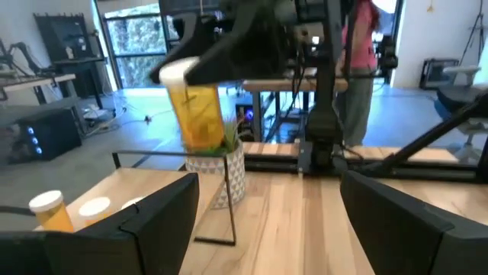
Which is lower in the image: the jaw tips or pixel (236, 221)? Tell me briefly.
In the image, pixel (236, 221) appears lower than the jaw tips.
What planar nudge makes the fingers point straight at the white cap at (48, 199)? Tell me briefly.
I'd say 20.9 centimetres to the left and 8.5 centimetres down.
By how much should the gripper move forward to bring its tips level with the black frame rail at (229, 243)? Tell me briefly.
Looks like 26.0 centimetres.
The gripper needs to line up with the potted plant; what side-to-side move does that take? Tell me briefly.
It's 8.6 centimetres to the left.
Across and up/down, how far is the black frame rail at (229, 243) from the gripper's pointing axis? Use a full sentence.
The gripper should go 4.1 centimetres to the left and 27.4 centimetres down.
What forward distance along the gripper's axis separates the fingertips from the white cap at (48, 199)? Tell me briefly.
The white cap at (48, 199): 11.3 centimetres.
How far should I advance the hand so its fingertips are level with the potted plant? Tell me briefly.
Approx. 34.9 centimetres.
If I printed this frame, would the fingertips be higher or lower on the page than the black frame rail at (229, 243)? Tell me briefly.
The fingertips are higher in the frame.
